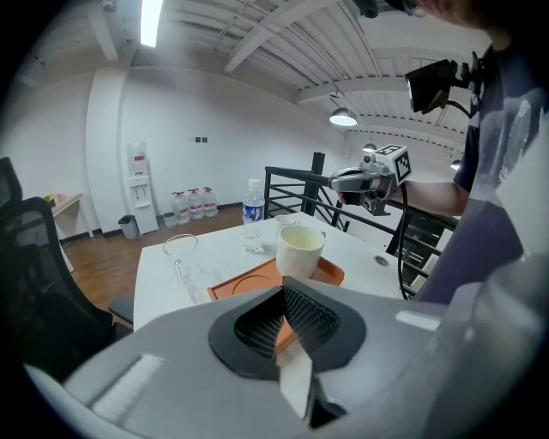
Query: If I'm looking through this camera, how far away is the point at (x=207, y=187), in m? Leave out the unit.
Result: 2.16
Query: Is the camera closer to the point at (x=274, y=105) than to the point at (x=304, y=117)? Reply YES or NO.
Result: YES
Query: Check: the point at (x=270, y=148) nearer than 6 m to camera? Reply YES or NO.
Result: YES
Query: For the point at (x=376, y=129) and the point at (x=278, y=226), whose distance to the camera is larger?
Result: point at (x=376, y=129)
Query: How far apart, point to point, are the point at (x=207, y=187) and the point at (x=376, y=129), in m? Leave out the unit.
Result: 4.98
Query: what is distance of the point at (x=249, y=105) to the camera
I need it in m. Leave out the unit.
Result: 2.03
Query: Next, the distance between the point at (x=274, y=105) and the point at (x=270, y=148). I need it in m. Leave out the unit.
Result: 0.99
